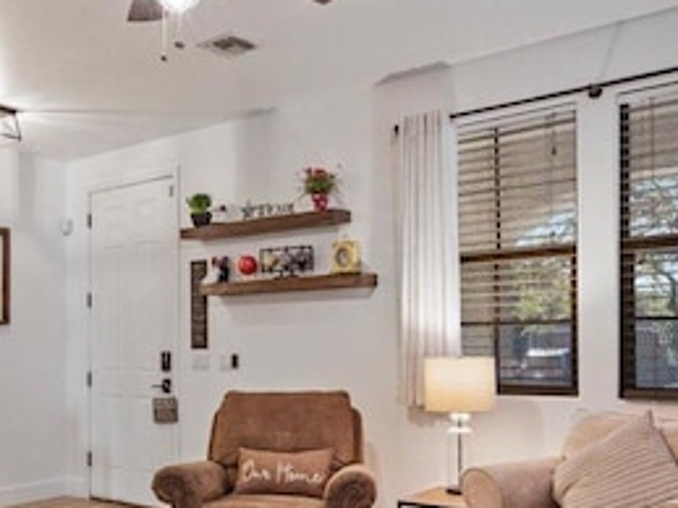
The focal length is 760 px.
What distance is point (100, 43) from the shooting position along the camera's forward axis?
3.77 meters

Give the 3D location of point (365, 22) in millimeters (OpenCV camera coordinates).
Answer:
(92, -1056, 3781)

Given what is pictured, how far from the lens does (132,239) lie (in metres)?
5.56

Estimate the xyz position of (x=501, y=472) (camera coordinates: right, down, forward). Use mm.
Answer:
(632, 879, 3067)

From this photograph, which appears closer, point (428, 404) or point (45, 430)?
point (428, 404)

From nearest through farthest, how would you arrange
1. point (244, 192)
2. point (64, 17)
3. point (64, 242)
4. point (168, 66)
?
point (64, 17)
point (168, 66)
point (244, 192)
point (64, 242)

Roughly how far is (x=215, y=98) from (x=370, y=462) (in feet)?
7.73

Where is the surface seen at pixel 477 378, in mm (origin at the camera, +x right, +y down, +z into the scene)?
(627, 593, 3634)

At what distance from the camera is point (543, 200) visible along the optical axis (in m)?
4.13

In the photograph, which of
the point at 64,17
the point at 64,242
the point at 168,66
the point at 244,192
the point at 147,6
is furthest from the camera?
the point at 64,242

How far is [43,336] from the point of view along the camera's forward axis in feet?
18.5

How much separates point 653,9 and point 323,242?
1.99 meters

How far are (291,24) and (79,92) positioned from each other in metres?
1.47

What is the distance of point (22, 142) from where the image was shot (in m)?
5.34

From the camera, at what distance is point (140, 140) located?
5491mm

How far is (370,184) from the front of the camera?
457cm

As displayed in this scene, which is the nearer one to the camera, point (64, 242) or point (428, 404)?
point (428, 404)

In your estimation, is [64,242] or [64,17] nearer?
[64,17]

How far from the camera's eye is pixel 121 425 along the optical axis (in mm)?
5438

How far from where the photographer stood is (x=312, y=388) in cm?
461

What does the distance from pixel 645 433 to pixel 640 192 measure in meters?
1.32

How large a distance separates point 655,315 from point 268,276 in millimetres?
2153

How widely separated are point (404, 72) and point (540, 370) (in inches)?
70.7
